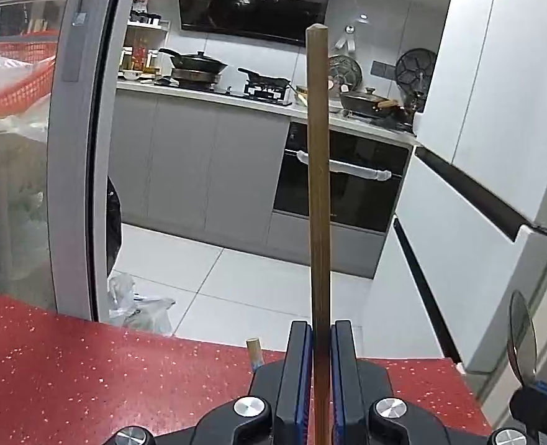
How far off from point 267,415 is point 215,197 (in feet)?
6.260

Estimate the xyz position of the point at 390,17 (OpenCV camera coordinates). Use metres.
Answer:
(0.651, -1.218, 1.949)

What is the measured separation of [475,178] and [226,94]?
1.432 m

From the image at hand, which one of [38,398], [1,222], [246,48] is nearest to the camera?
[38,398]

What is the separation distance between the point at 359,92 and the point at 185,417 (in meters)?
1.911

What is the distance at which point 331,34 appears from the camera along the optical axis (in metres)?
2.038

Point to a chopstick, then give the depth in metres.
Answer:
(318, 207), 0.110 metres

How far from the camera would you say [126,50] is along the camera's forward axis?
204.3 cm

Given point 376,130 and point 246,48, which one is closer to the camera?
point 376,130

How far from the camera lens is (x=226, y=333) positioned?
1.411 m

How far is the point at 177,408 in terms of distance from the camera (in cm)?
40.2

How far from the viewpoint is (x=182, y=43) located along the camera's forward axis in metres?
2.155

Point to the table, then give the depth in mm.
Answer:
(39, 406), 345 mm

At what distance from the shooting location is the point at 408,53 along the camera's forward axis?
2.007 meters

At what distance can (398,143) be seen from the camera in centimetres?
172.6

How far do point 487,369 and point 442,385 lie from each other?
0.440ft

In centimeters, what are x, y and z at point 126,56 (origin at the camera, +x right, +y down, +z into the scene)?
(-91.5, -99.7, 205.1)

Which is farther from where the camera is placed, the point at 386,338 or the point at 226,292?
the point at 226,292

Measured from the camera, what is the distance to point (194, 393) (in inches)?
16.91
